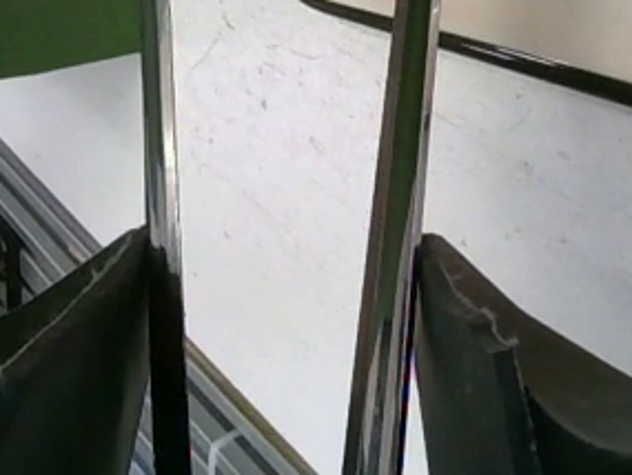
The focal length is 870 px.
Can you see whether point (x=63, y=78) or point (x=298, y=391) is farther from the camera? point (x=63, y=78)
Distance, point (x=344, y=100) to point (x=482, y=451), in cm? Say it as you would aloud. twenty centimetres
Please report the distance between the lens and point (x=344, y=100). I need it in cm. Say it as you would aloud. twenty-eight centimetres
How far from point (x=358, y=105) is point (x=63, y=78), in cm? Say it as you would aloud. twenty-one centimetres
